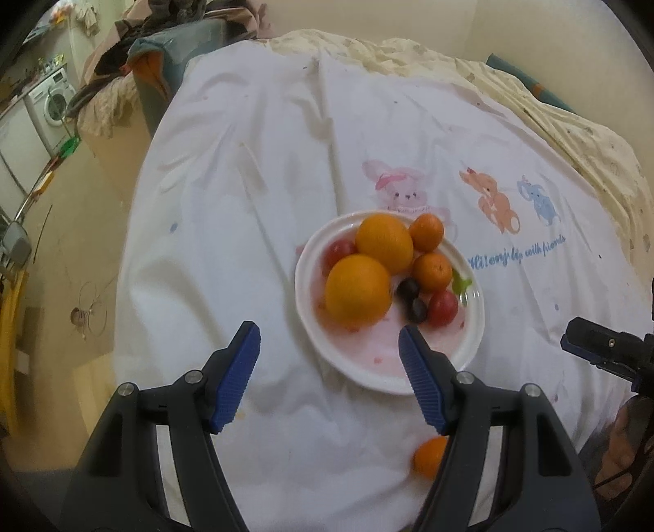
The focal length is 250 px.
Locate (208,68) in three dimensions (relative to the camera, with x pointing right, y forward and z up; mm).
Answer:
(-220, 319, 354)

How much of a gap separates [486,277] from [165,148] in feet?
1.51

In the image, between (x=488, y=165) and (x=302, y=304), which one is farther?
(x=488, y=165)

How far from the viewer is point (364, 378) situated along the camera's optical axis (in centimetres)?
18.1

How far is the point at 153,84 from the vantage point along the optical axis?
0.24 m

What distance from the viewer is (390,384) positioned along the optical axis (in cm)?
18.0

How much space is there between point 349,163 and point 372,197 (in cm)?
6.5

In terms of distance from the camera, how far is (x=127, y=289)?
7.64 inches

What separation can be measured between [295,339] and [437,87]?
0.80m

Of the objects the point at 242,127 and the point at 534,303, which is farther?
the point at 242,127

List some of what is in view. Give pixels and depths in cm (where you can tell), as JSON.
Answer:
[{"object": "white plate", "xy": [368, 381], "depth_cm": 17.8}, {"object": "loose mandarin", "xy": [427, 456], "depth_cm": 15.0}, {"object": "cream quilt", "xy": [572, 135]}, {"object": "washing machine", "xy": [53, 98]}, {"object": "white cloth", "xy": [245, 205], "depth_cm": 26.6}]

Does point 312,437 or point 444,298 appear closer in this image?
point 312,437

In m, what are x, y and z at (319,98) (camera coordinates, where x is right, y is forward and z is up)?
(-0.017, 0.380, 0.291)

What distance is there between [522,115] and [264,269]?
1018 millimetres

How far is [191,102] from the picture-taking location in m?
0.29

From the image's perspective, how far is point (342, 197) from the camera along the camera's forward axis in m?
0.30

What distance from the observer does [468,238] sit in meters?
0.30

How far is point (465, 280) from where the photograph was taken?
25.4 cm
